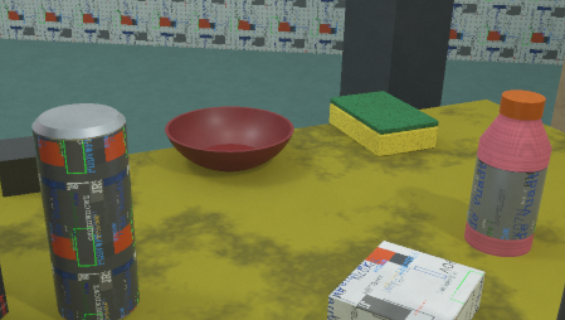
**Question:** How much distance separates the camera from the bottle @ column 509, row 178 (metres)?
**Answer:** 0.495

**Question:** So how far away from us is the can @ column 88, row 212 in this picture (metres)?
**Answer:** 0.390

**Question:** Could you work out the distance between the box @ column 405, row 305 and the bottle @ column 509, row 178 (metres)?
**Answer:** 0.144

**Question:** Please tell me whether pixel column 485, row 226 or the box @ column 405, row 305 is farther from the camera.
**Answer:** pixel column 485, row 226

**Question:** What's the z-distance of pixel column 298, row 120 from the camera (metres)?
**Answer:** 2.911

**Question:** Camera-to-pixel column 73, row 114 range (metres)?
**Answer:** 0.397

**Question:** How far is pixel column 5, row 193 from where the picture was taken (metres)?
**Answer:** 0.590

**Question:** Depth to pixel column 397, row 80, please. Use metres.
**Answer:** 2.157

